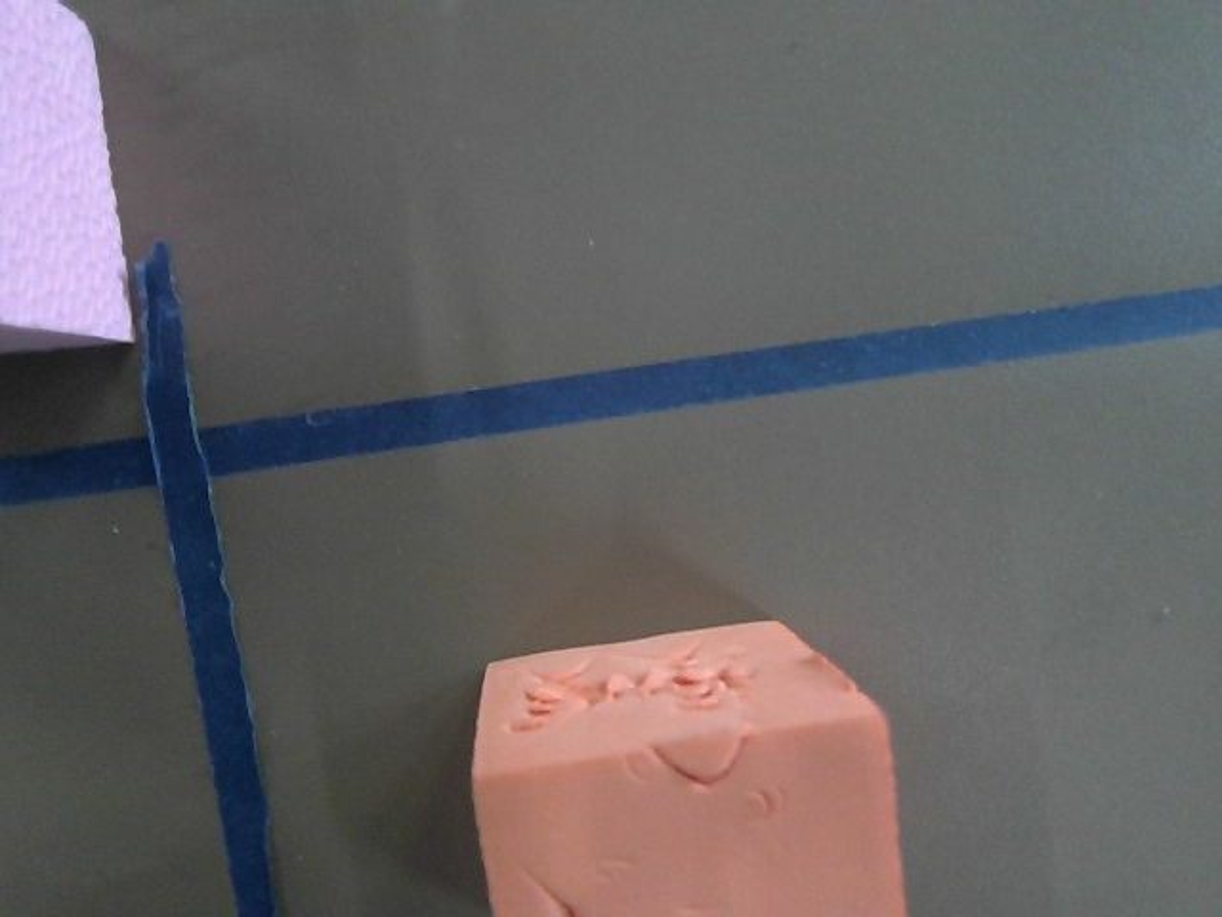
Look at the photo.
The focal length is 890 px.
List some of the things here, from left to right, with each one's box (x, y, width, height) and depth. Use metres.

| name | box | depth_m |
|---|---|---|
| blue tape strip | [0, 287, 1222, 217] | 0.176 |
| purple foam block | [0, 0, 132, 353] | 0.147 |
| blue tape strip | [137, 245, 138, 672] | 0.173 |
| orange foam block | [474, 621, 431, 296] | 0.128 |

